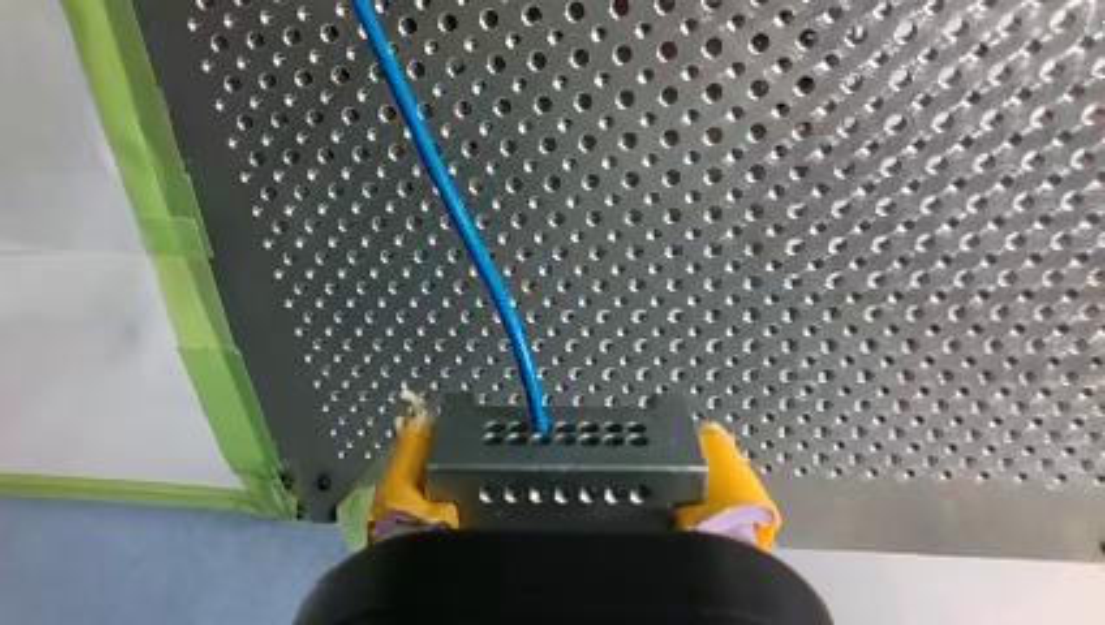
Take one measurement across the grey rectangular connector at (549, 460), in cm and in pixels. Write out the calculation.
True size ~ 4.4 cm
Endpoints: (428, 460), (704, 460)
Apparent size = 704 - 428 = 276 px
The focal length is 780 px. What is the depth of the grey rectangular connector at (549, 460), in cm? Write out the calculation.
Distance = focal length * true size / apparent size = 780 * 4.4 / 276 = 12.4 cm
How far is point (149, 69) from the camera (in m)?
0.405
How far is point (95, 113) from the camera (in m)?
0.428
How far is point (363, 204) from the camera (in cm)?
42.7
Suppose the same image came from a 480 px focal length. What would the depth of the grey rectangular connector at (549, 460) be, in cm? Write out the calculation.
Distance = focal length * true size / apparent size = 480 * 4.4 / 276 = 7.7 cm
